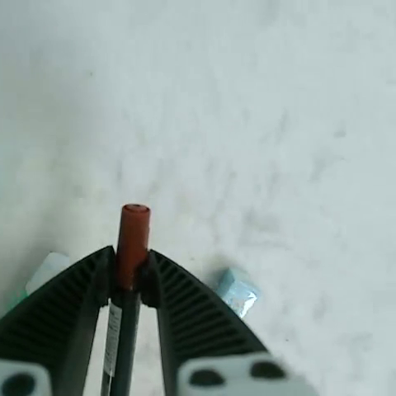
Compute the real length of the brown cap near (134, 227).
Approx. 30 millimeters.

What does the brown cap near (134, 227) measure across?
Approx. 10 millimeters.

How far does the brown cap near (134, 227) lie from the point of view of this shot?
Approx. 127 millimeters.

